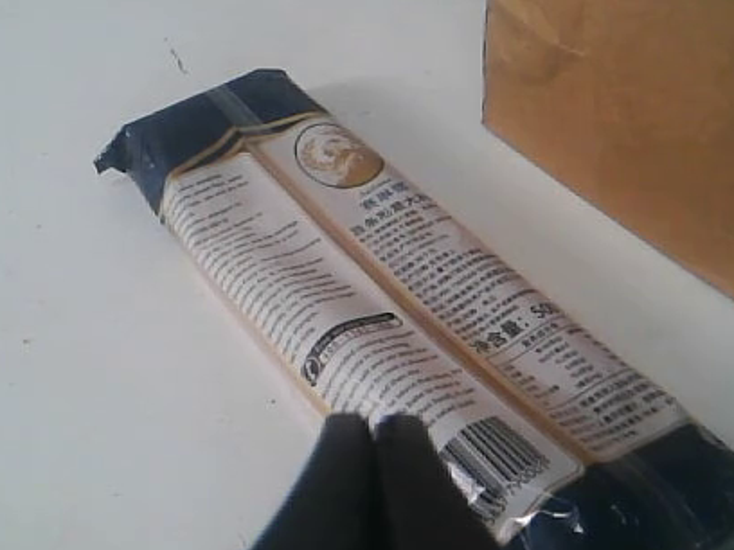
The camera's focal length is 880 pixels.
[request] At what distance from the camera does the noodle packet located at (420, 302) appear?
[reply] 28.2 cm
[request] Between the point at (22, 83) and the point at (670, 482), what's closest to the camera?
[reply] the point at (670, 482)
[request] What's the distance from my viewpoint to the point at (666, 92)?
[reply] 28.3 cm
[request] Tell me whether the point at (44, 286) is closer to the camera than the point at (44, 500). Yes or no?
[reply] no
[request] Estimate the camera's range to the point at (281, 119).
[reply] 36.6 cm
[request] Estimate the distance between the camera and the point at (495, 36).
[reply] 34.6 cm
